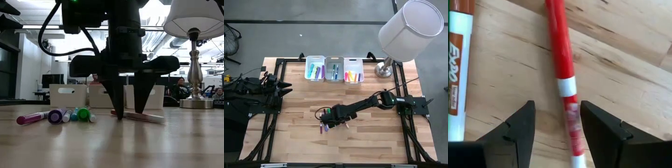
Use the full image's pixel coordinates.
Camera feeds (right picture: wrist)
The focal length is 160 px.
what correction lines the end effector up with the red marker at x=559, y=45? horizontal and vertical
Report lengths in centimeters. Round it. Tell me briefly.
Slide 0 centimeters left and 4 centimeters up.
How far away from the viewer does the red marker at x=559, y=45 sit? Report lengths in centimeters. Round it. Tell me briefly.
I'd estimate 9 centimeters.
